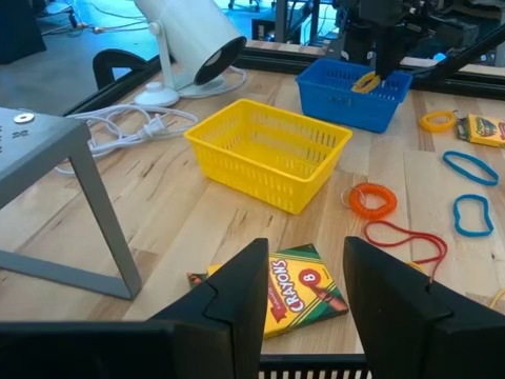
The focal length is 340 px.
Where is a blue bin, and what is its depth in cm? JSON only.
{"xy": [331, 103], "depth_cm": 49.1}
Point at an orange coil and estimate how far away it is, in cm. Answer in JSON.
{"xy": [366, 188], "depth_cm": 38.6}
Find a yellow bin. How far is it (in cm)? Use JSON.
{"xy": [268, 151], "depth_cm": 43.9}
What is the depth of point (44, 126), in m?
0.17
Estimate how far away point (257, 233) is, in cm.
33.3
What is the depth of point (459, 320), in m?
0.06
